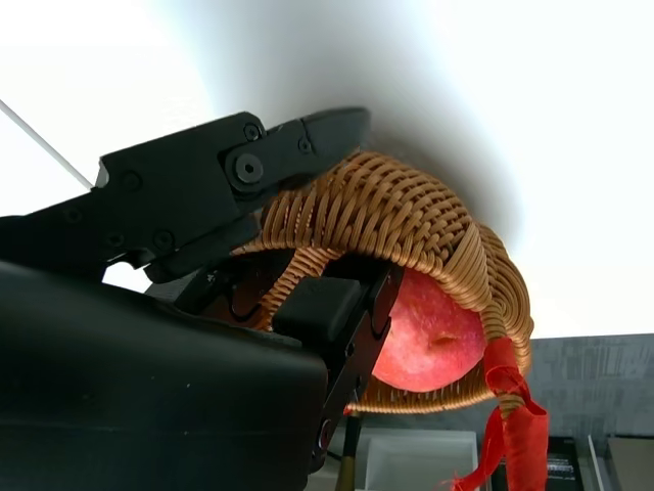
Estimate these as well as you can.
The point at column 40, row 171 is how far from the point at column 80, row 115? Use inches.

Around 2.6in, point to point.

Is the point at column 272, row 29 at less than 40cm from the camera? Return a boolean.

True

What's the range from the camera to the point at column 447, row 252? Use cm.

13.6cm, roughly.

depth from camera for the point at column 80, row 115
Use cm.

Estimated at 22.8cm.

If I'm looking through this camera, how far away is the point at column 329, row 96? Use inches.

Looks like 7.7in.

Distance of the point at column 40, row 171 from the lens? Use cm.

The depth is 26.5cm.

